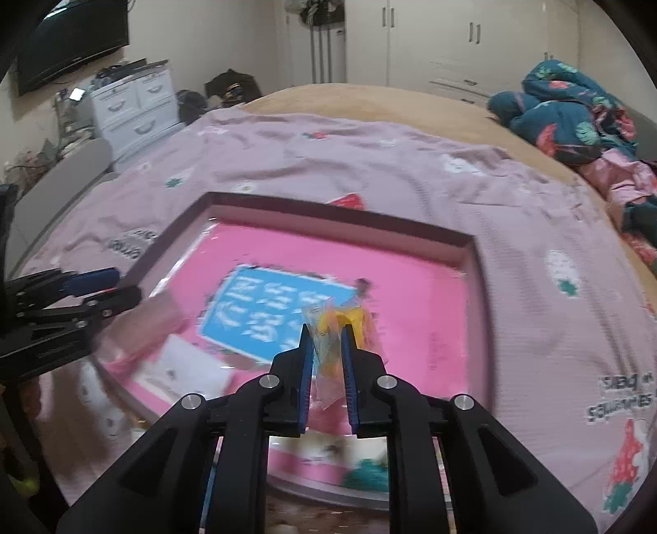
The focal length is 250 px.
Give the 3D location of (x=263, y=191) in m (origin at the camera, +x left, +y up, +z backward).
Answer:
(0.088, 0.103, -0.326)

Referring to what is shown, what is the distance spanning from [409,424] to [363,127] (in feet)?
1.77

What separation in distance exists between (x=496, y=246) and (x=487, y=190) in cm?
14.4

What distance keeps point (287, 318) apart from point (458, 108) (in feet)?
4.24

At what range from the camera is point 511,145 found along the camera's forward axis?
1.978 ft

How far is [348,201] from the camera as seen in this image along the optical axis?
30.4 centimetres

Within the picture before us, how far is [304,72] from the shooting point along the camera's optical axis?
8.193 ft

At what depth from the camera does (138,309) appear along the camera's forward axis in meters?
0.16

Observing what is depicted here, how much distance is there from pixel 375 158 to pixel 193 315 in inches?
13.27

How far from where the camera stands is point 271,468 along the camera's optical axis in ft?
0.39

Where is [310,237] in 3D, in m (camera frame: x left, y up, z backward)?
(0.019, 0.031, -0.264)

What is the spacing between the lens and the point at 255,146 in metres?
0.43

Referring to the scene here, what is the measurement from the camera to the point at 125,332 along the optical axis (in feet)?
0.50

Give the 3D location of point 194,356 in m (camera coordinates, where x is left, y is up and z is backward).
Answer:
(0.098, -0.065, -0.159)

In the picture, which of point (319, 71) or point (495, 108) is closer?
point (495, 108)

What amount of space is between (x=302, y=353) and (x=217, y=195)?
245 mm

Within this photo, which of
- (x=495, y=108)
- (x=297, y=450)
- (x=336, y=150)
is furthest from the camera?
(x=495, y=108)

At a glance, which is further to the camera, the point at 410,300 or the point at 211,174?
the point at 211,174

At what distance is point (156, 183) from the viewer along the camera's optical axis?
359 millimetres

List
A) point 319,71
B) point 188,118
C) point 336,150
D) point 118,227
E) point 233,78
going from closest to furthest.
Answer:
point 118,227 → point 336,150 → point 188,118 → point 233,78 → point 319,71

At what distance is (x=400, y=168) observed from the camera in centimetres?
34.6

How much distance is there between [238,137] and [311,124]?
0.17 metres

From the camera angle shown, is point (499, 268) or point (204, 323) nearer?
point (204, 323)
